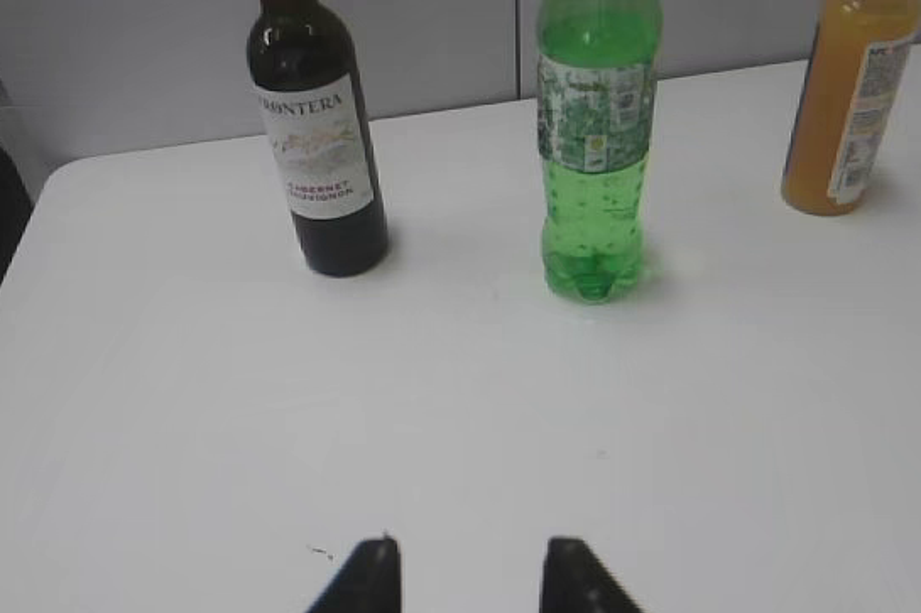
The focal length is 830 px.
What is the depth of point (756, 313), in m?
0.508
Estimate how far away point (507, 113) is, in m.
0.699
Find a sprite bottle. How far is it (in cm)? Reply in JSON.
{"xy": [595, 43], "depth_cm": 40.6}
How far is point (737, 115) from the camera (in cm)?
67.1
